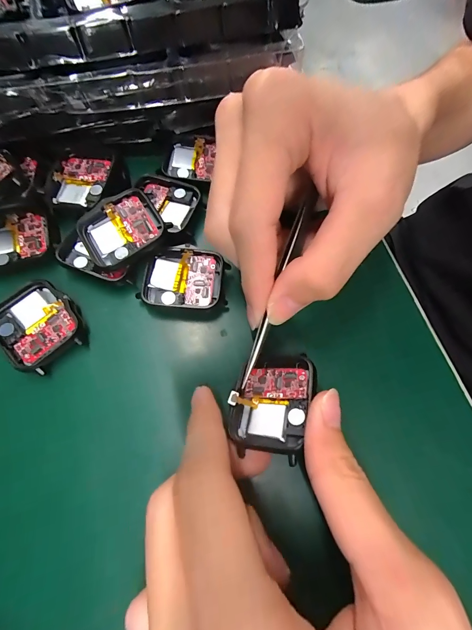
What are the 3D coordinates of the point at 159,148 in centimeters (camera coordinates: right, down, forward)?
(-5.2, -11.3, 19.8)

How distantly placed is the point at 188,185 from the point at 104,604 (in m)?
0.215

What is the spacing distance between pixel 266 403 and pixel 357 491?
5.0 centimetres

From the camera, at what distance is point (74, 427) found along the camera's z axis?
168 mm

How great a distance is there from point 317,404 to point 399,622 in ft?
0.199

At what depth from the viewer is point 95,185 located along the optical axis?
0.170 m

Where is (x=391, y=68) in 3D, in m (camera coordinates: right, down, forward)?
(0.826, -1.308, 1.553)

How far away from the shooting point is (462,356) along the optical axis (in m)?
0.328

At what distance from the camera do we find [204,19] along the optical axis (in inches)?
5.96

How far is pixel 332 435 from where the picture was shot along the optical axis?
0.357 ft

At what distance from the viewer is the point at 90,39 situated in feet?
0.487

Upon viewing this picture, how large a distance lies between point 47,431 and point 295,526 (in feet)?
0.456

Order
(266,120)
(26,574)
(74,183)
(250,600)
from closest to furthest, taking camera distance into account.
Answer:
(250,600) → (266,120) → (26,574) → (74,183)

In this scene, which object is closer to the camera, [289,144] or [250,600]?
[250,600]

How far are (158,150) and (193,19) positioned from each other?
0.232 ft

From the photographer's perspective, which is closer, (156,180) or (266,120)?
(266,120)

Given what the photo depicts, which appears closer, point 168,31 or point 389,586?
point 389,586

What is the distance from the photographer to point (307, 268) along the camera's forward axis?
0.392 ft

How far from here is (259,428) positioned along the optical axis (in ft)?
0.419

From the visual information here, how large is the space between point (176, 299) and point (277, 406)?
2.95 inches

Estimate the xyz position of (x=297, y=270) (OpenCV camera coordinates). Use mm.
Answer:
(25, -19, 121)

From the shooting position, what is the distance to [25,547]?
0.450 feet

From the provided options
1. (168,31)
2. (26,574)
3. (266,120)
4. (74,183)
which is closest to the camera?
(266,120)
